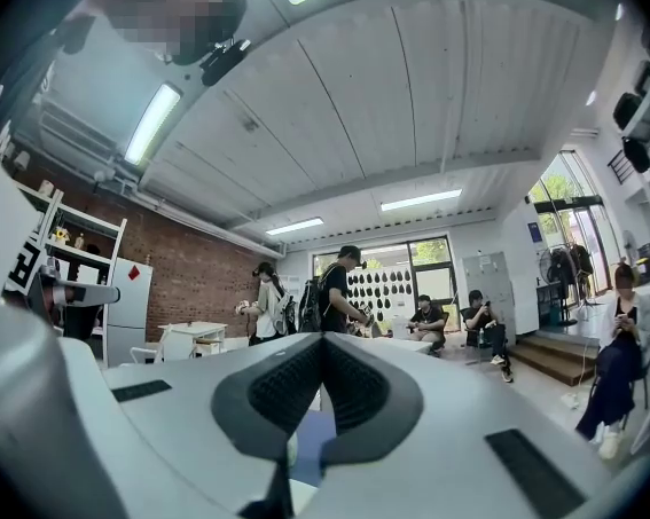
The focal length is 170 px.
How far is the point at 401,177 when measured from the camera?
219.4cm

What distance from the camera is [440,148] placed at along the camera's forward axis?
177.4 centimetres

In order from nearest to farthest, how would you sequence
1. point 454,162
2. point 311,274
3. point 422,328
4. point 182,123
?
point 182,123, point 454,162, point 422,328, point 311,274

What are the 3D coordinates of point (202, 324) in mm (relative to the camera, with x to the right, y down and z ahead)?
(-2277, 1251, 2772)

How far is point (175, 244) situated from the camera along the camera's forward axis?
2.79m

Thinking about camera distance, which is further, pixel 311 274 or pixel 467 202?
pixel 311 274

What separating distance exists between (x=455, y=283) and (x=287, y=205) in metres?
4.03

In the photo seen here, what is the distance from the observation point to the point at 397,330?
3.26 m

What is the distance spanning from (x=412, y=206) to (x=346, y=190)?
1.61 metres

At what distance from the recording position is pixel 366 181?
7.947 ft

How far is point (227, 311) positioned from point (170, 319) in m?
1.33

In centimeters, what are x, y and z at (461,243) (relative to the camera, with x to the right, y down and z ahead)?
(315.7, -33.0, 341.5)

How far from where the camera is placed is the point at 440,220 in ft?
11.86

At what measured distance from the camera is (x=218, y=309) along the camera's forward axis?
3.51 m

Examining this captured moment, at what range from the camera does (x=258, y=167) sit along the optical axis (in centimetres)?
219.2

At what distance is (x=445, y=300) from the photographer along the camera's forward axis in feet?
11.61

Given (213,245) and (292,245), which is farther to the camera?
(292,245)

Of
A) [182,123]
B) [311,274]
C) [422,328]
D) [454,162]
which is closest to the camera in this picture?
[182,123]

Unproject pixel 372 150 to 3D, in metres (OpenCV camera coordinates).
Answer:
(0.607, -1.388, 1.944)

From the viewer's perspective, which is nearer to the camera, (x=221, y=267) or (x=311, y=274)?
(x=221, y=267)

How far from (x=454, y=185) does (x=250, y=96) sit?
3.26 metres

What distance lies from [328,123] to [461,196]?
291.5cm

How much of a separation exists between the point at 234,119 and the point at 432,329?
4.13 metres
